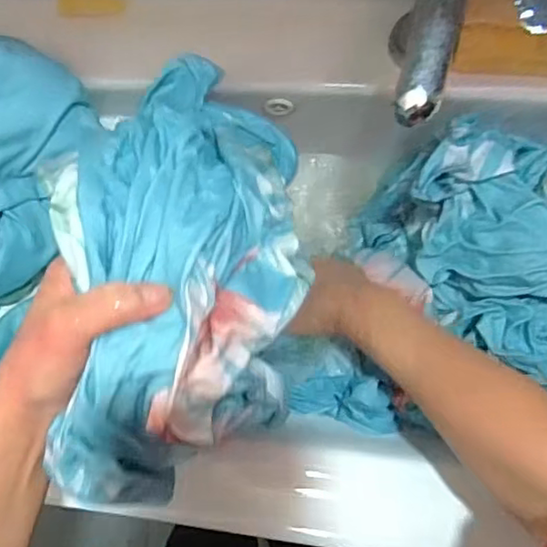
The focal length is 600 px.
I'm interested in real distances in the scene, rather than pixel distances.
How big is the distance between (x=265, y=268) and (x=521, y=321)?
0.283m

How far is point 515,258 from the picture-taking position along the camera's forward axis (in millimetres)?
518

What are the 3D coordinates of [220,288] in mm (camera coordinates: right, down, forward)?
(-30, 8, 316)

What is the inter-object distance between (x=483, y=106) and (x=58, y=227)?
1.427 feet

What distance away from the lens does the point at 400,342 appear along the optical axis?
46.2cm

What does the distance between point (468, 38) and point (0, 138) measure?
37.3 centimetres

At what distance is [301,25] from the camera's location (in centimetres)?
56.4

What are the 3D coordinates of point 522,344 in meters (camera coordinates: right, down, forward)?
(0.199, 0.061, 0.531)

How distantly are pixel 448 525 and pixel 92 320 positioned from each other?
0.346m

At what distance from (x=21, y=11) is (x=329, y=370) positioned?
1.417 feet

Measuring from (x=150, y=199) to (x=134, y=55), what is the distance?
32.7cm

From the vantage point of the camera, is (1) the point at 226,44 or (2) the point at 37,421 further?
(1) the point at 226,44

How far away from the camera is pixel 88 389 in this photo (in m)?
0.285

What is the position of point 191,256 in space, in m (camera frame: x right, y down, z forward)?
(-0.042, -0.008, 0.296)

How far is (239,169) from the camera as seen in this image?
343 millimetres

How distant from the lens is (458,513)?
1.608 feet

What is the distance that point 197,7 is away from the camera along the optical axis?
564mm

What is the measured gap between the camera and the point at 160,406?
287 millimetres

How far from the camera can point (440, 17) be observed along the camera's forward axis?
1.368ft
